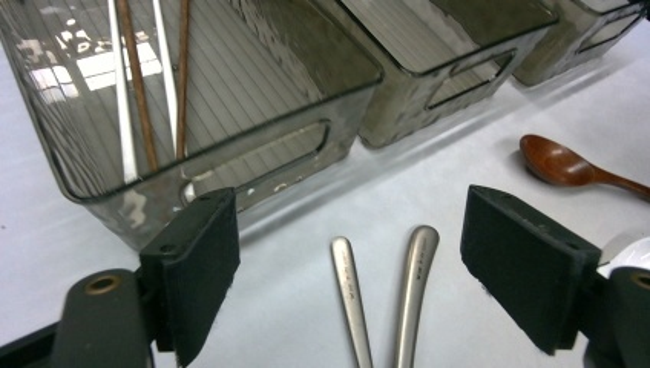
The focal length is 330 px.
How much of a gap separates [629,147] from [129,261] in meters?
0.41

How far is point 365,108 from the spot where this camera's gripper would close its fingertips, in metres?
0.09

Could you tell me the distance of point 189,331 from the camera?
0.226 ft

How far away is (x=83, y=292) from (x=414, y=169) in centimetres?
21.9

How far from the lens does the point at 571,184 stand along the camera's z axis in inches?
9.94

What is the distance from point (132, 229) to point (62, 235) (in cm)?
7.0

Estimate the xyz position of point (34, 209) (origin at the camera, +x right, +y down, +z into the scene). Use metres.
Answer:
(-0.165, 0.014, 0.188)

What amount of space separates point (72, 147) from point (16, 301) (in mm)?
82

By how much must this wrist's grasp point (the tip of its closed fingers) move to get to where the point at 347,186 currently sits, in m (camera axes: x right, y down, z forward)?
(0.006, -0.006, 0.117)

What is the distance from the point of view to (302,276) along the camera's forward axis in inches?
7.69

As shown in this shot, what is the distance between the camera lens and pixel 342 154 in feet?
0.75

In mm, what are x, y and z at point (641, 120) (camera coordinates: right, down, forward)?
(309, -63, 322)

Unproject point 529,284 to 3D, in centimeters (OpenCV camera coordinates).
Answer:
(4.6, 2.3, 7.5)

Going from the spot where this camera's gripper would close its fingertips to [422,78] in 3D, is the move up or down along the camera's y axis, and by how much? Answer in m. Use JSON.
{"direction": "up", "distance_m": 0.066}

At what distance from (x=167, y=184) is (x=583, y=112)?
14.32 inches

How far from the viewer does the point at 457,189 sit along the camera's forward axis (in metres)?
0.24

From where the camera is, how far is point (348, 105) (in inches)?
6.90

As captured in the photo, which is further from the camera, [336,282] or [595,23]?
[595,23]

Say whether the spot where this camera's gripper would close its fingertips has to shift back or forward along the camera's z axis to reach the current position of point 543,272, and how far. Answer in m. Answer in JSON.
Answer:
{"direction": "back", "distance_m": 0.043}

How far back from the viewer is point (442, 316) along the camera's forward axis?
19.8cm

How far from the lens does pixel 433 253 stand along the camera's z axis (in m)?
0.21

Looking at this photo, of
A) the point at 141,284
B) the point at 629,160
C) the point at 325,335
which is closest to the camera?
the point at 141,284

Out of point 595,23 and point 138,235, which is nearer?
point 138,235

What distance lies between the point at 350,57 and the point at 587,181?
0.693 ft

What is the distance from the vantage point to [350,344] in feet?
0.60

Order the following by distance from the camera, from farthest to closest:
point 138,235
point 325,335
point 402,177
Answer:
point 402,177
point 325,335
point 138,235

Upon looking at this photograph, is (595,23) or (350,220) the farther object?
(595,23)
